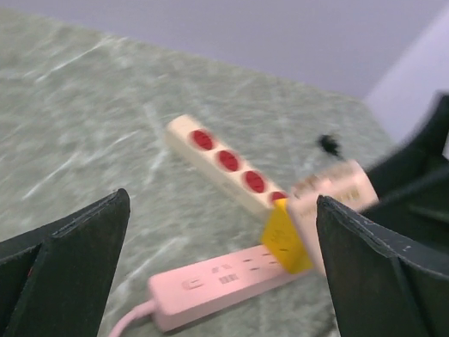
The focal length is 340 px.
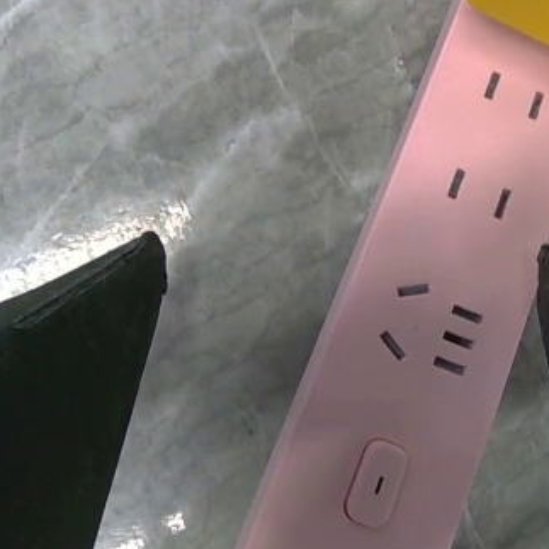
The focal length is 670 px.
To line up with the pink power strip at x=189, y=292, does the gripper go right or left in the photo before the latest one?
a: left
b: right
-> a
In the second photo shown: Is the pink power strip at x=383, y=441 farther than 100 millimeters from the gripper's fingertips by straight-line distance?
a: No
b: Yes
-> a
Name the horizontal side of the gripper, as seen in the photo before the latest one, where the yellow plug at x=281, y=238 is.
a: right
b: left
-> a
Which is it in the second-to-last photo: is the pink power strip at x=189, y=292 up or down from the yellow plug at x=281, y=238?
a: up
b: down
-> b
